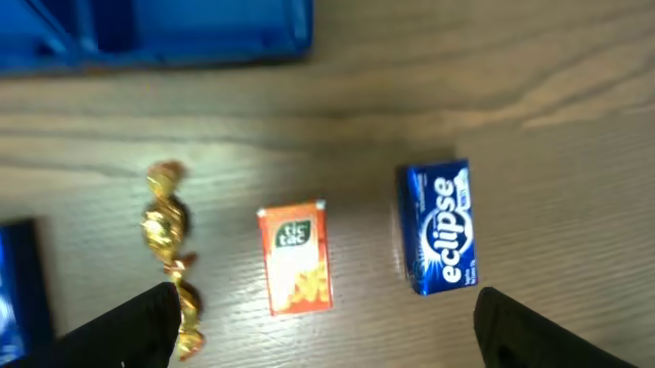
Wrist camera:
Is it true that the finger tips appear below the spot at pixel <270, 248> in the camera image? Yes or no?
yes
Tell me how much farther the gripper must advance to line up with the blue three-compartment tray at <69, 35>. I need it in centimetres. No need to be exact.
7 centimetres
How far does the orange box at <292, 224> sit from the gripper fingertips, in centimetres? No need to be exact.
9 centimetres
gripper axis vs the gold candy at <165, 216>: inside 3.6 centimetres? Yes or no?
no
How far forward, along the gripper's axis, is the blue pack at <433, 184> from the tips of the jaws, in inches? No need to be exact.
4 inches
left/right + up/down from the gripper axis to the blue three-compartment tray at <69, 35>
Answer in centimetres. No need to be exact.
11 centimetres left, 7 centimetres up
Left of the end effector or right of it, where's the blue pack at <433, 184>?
right
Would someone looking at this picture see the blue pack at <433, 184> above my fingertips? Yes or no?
yes
